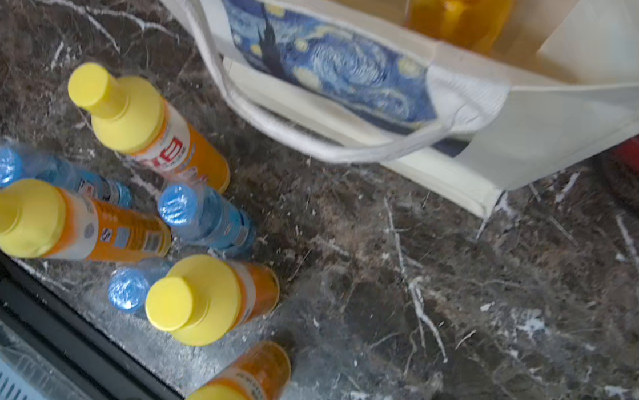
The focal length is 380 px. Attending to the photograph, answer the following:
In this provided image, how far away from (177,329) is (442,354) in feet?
1.019

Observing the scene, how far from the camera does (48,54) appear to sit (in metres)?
0.505

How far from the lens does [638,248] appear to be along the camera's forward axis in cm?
43.0

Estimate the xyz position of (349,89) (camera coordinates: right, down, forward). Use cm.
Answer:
(2.5, -9.0, 33.8)

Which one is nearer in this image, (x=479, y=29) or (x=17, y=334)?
(x=479, y=29)

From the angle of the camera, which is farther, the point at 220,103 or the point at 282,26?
the point at 220,103

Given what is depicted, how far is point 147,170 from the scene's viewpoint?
469mm

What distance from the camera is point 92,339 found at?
435 millimetres

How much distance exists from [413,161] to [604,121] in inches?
8.69

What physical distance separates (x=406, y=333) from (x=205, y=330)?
260 mm

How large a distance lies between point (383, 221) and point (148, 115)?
0.277 meters

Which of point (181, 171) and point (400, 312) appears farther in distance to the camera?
point (400, 312)

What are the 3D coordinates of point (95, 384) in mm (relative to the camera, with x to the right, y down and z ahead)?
(-264, 202, 427)

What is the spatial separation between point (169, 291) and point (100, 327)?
309 millimetres

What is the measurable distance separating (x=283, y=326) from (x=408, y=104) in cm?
25.8

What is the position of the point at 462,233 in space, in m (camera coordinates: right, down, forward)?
(0.156, 0.035, 0.440)

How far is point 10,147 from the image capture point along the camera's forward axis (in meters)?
0.304

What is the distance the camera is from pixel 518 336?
1.374 feet

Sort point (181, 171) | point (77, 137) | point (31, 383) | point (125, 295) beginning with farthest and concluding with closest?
1. point (77, 137)
2. point (31, 383)
3. point (181, 171)
4. point (125, 295)

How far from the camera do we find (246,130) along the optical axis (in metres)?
0.473

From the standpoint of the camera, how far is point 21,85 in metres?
0.498

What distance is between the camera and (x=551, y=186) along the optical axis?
1.463ft

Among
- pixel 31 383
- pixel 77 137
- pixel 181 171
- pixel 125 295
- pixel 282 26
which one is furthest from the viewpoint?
pixel 77 137
